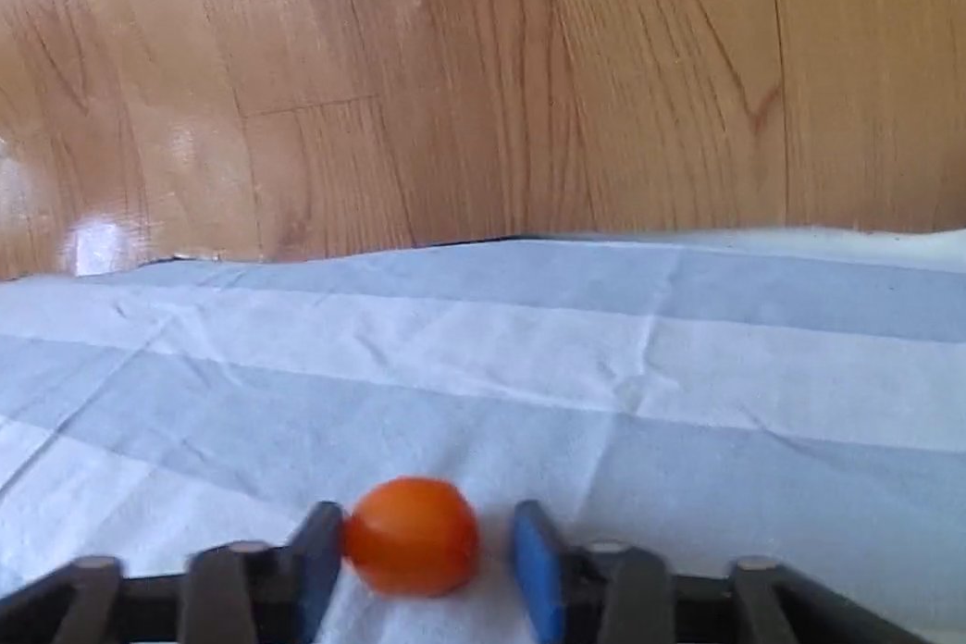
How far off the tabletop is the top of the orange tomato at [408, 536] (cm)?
~3.5 centimetres
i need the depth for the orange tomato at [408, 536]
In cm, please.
~13.5 centimetres
